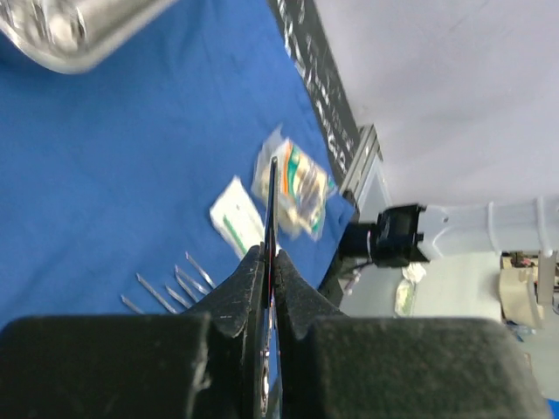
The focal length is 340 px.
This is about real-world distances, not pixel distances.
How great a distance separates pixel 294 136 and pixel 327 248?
0.177 metres

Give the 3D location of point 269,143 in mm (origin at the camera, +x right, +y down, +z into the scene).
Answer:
(-4, -80, 404)

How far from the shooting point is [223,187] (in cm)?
34.5

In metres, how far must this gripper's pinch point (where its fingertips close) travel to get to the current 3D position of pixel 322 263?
0.373

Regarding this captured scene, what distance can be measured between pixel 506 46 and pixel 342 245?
16.40 inches

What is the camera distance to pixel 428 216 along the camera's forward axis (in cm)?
47.2

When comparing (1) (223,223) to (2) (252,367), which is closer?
(2) (252,367)

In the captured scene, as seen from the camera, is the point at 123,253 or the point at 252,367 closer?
the point at 252,367

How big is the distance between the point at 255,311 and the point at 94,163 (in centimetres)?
20.9

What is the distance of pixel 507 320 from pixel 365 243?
2393 millimetres

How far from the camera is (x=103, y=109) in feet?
0.815

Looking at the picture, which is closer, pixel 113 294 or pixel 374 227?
pixel 113 294

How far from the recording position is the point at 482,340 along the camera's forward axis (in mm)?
32

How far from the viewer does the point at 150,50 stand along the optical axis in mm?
283

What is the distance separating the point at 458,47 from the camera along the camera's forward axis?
0.573 metres

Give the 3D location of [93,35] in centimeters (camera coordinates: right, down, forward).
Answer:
(-13.0, -12.8, 24.7)

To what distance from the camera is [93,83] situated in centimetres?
24.4

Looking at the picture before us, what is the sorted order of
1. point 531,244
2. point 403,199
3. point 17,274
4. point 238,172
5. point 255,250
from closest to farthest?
1. point 255,250
2. point 17,274
3. point 238,172
4. point 531,244
5. point 403,199

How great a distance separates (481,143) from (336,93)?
1.042 feet

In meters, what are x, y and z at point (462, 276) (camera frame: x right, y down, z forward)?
(1.393, 0.475, 2.499)

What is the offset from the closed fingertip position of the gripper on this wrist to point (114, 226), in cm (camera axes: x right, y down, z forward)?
(-11.5, -0.8, 10.3)

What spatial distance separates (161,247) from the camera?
284 mm

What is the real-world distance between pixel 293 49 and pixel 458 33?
29.4 centimetres

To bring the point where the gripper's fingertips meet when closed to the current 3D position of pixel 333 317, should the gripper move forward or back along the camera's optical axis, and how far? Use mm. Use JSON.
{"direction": "back", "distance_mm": 115}

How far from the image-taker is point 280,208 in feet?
1.324

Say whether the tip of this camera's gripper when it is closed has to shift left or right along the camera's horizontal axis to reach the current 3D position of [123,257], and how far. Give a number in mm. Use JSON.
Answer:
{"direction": "left", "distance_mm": 110}

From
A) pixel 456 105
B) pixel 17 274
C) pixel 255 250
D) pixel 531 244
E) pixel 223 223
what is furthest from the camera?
pixel 456 105
